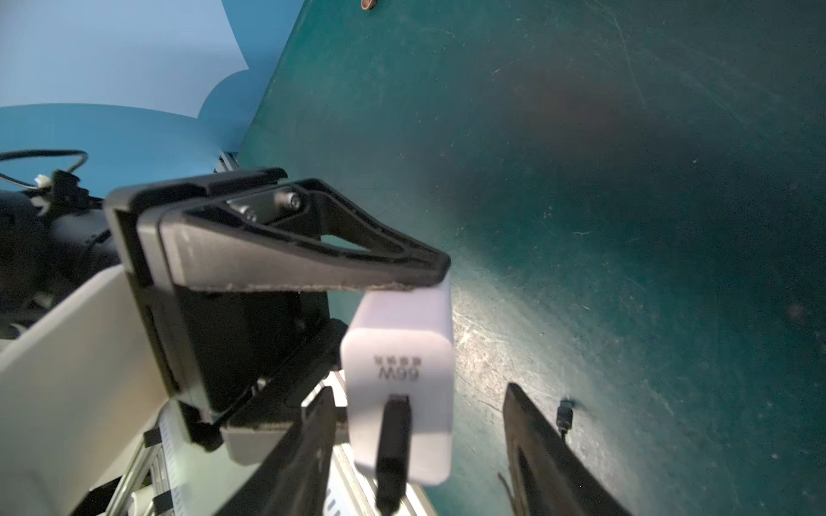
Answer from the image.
how far left right up down to get on the white charger at (397, 345)
I need it in centimetres. Roughly is fine. Answer in a sentence.
Aligning the claw with the white charger at (397, 345) in the gripper frame takes 0 centimetres left and 3 centimetres up.
